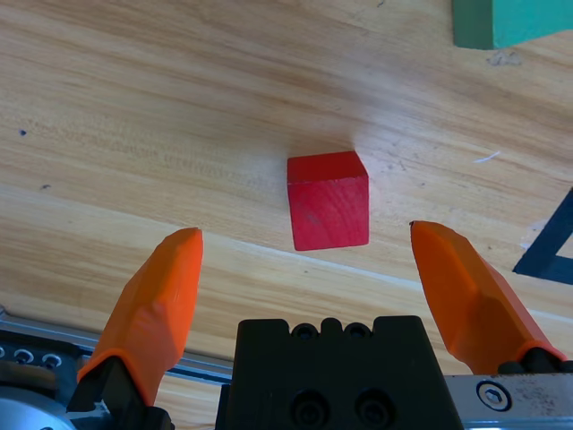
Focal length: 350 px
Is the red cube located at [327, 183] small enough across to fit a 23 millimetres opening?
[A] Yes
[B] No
[B]
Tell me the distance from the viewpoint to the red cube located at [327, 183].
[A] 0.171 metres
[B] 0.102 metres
[A]
